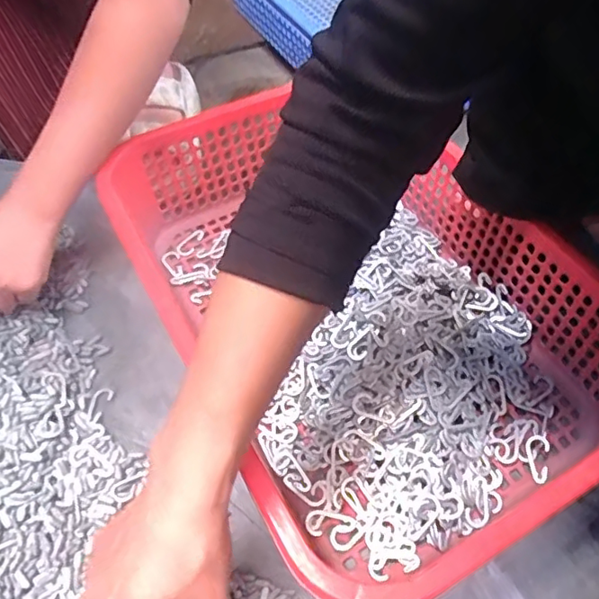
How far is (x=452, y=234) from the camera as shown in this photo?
1.779 ft

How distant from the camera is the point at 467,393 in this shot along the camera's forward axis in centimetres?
43.8

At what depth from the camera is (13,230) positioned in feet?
1.586

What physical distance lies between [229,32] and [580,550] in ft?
3.824

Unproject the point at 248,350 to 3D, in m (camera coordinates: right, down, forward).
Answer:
(-0.024, 0.025, 0.275)

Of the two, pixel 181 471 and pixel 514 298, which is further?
pixel 514 298

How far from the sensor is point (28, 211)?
1.594 feet

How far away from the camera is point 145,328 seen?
0.518 m

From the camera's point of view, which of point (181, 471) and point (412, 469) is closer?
point (181, 471)

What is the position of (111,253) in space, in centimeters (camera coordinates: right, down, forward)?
(-18.8, -4.6, 58.3)

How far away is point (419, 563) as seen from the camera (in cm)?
37.9

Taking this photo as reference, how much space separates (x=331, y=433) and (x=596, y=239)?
0.299 m

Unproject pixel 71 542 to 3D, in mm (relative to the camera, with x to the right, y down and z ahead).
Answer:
(-158, 170, 396)

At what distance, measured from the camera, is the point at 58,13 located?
489 mm

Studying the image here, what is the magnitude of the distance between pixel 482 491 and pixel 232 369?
24.1 cm

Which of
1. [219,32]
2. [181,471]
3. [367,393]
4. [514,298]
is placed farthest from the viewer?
[219,32]

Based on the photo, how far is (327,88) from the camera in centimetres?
26.2

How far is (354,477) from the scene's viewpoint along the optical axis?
417 millimetres

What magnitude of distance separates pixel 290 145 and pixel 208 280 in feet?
0.986

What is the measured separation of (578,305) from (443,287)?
0.414 ft

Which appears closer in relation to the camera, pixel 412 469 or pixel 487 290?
pixel 412 469

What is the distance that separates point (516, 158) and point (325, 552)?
33.3 centimetres

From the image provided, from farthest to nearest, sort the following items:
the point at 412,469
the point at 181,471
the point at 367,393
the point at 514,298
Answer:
1. the point at 514,298
2. the point at 367,393
3. the point at 412,469
4. the point at 181,471
